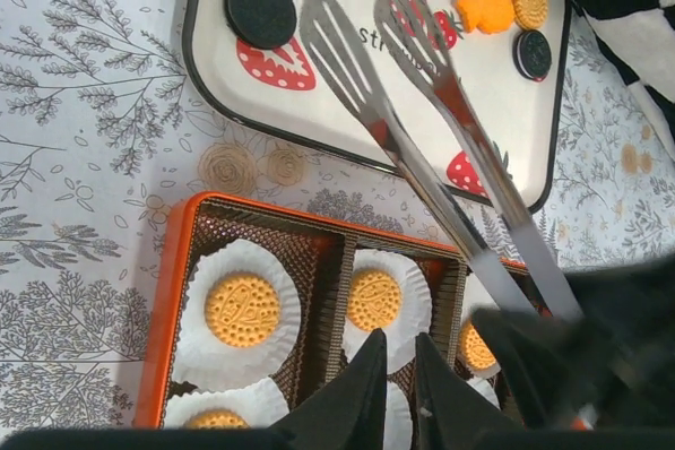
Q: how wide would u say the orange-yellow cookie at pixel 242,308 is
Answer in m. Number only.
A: 0.048
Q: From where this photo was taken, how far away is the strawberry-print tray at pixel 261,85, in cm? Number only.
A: 33.3
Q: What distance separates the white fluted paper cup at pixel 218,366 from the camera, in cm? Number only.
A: 31.1
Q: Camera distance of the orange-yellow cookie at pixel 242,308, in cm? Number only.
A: 32.1
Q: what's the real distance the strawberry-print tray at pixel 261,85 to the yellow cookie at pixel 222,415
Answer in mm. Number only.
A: 224
